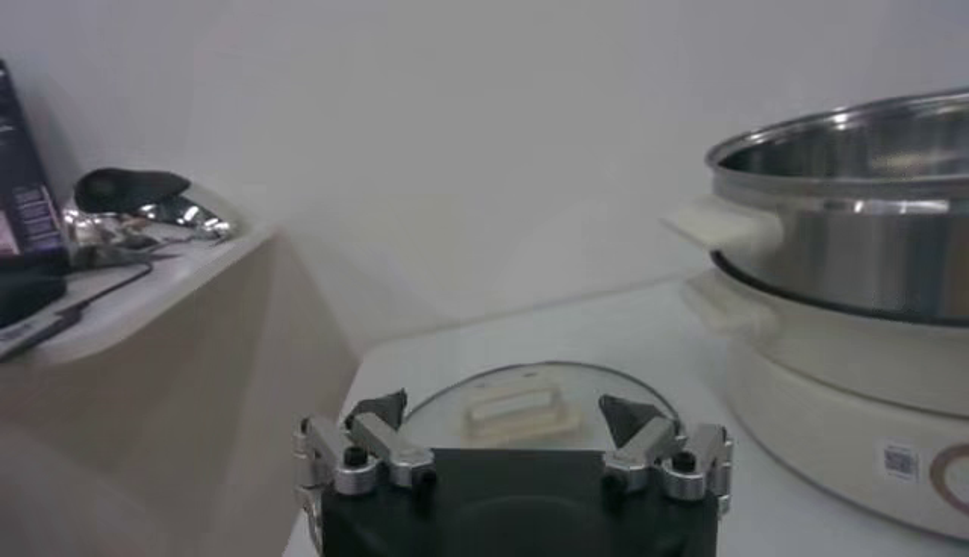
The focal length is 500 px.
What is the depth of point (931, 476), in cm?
27.4
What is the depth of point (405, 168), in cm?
64.3
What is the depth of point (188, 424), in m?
0.778
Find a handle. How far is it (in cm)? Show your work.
Pixel: (721, 224)
Endpoints: (676, 212), (779, 243)
Size in pixels = sqrt((779 - 676)^2 + (243 - 212)^2) = 108 px
Physical size: about 7.2 cm
Distance from the camera = focal length * physical size / size in pixels = 500 * 7.2 / 108 = 33.3 cm
